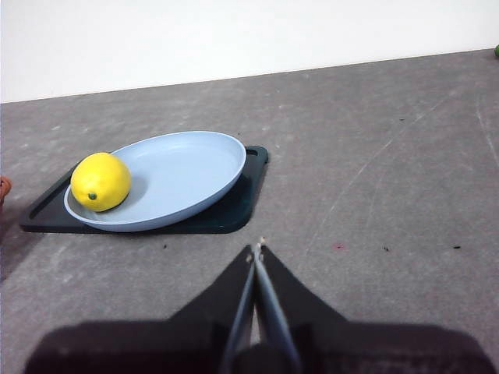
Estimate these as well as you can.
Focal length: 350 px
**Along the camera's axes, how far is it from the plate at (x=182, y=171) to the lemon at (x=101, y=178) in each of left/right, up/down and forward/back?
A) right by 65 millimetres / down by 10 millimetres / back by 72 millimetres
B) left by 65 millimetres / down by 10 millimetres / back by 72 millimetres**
B

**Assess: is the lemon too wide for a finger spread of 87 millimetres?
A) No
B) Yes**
A

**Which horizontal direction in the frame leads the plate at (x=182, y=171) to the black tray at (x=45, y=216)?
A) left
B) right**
A

